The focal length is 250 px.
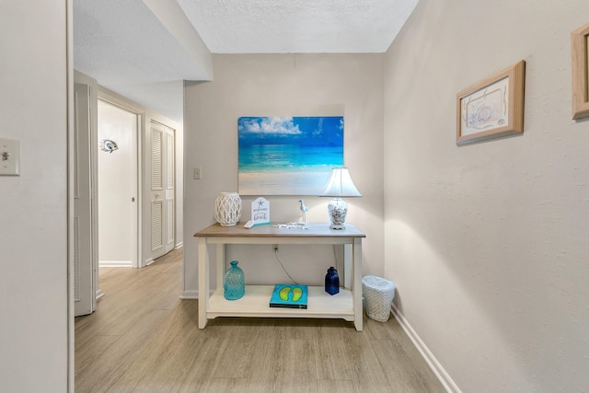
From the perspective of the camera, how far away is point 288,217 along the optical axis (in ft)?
7.58

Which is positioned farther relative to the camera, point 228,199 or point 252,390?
point 228,199

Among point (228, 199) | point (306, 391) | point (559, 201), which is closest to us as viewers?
point (559, 201)

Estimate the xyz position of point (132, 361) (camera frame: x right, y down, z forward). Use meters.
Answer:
(-1.01, 1.03, 1.53)

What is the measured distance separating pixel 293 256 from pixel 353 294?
68cm

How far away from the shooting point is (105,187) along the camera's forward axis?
3207 millimetres

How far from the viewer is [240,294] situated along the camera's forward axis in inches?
79.6

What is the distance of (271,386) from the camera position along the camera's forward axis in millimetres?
1347

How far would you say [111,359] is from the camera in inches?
60.9

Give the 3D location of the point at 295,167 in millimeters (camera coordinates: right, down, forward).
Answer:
(13, -269, 2252)

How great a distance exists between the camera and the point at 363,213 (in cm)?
228

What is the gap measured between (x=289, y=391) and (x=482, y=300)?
1059mm

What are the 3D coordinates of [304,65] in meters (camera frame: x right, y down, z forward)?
(0.09, -1.20, 2.26)

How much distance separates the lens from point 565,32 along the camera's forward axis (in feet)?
2.45

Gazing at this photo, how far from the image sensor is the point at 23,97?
2.72 feet

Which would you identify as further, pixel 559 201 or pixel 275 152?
pixel 275 152

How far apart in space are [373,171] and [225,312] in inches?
67.8

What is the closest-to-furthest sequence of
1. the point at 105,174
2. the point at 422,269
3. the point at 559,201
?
the point at 559,201 → the point at 422,269 → the point at 105,174

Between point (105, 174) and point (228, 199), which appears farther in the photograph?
point (105, 174)

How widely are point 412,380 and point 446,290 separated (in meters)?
0.55

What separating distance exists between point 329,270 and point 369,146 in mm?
1168

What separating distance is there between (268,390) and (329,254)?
1188 mm

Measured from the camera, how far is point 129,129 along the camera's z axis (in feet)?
10.3
